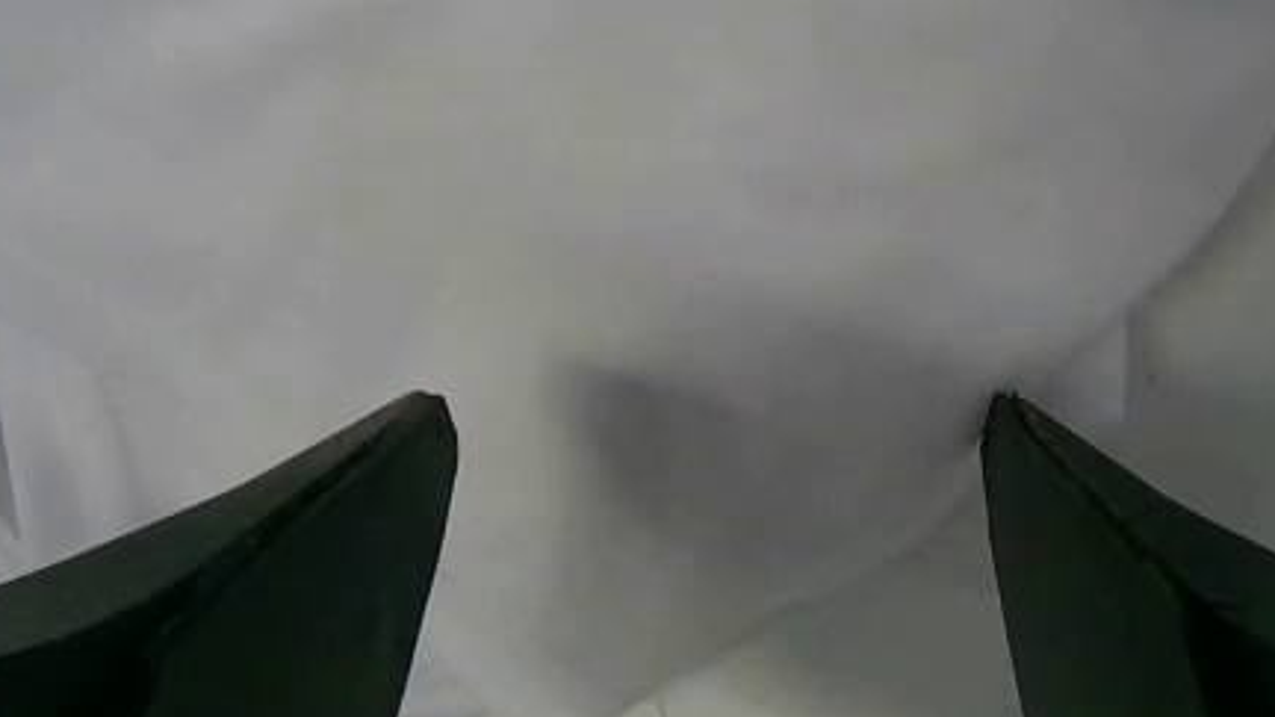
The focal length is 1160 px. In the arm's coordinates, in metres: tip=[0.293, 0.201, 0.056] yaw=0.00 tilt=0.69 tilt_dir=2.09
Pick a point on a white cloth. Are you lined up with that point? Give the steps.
White cloth: pixel (689, 22)
Where the gripper would land if lowered vertically: (759, 388)
Offset right in the picture ≈ -0.007 m
Offset up in the picture ≈ 0.050 m
Picture right, in the arm's axes = (cos(yaw), sin(yaw)) = (cos(0.00), sin(0.00)) = (1.000, 0.000)
Picture up, in the arm's axes = (-sin(yaw), cos(yaw)) = (0.000, 1.000)
Move = offset right × picture right + offset up × picture up = -0.007 × (1.000, 0.000) + 0.050 × (0.000, 1.000) = (-0.007, 0.050) m
Goal = tip + move = (0.293, 0.201) + (-0.007, 0.050) = (0.286, 0.251) m
Distance to move = √((-0.007)² + 0.050²) = 0.050 m
Lined up (within 0.02 m)? 0.050 ≥ 0.02, so no
